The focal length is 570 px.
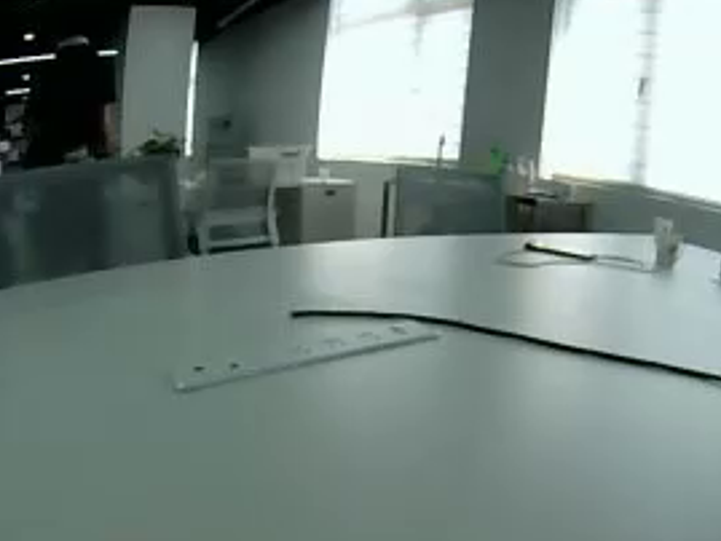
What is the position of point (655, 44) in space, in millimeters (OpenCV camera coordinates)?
(1375, -1219, 2411)

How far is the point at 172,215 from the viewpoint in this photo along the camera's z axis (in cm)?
113.0

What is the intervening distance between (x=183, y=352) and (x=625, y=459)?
0.434m

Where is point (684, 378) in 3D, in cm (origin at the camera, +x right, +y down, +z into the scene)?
(34.5, 10.4, 52.6)

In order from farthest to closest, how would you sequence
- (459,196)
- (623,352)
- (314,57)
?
(314,57) → (459,196) → (623,352)

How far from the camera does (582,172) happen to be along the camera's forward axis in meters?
2.832

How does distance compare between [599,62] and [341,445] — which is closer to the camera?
[341,445]

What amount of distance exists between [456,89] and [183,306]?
10.233 feet

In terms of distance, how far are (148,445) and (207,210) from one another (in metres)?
3.268

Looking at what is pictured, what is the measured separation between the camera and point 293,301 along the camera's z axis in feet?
2.510

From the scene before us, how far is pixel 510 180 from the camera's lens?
282.3 centimetres

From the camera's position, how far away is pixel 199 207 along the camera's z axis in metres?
3.494

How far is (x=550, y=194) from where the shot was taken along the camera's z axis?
2.759 m

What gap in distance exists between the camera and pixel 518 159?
10.256 feet

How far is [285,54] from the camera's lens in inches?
206.13

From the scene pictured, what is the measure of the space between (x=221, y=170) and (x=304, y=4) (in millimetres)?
2409

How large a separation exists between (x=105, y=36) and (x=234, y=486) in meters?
7.039

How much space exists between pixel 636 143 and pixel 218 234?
2461 mm

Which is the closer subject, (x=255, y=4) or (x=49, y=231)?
(x=49, y=231)

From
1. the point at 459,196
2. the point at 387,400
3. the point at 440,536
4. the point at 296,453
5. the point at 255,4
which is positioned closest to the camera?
the point at 440,536

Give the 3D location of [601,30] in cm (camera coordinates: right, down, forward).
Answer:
(119.1, -134.9, 265.3)

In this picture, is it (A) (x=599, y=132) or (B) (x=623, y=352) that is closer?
(B) (x=623, y=352)

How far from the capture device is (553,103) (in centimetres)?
293.0
